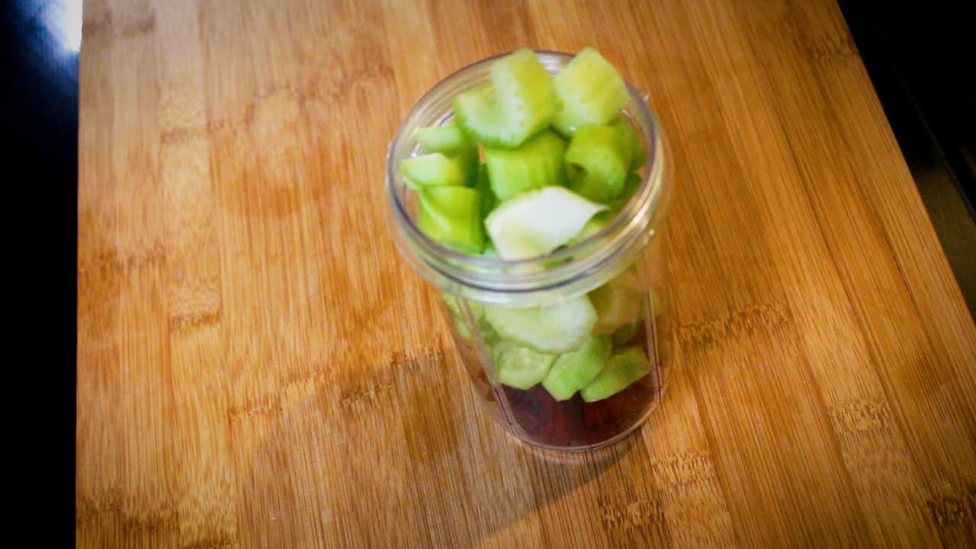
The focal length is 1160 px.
- The cup rim at x=527, y=264: how wide in m? Just the number.
= 0.090
- Before I do anything, I need to know how wide the dark red food at cup bottom at x=570, y=412 is. (Unit: m) Just the number.
= 0.065
- Which of these is closer to the viewer: the dark red food at cup bottom at x=570, y=412 or the green celery stalk chunk at x=508, y=103?
= green celery stalk chunk
- How wide should I open the fingers to get around the green celery stalk chunk at x=508, y=103 in m? Just the number.
= 0.026
- Between the dark red food at cup bottom at x=570, y=412 and the cup rim at x=527, y=264, what's the distance in m? Just the number.
= 0.100
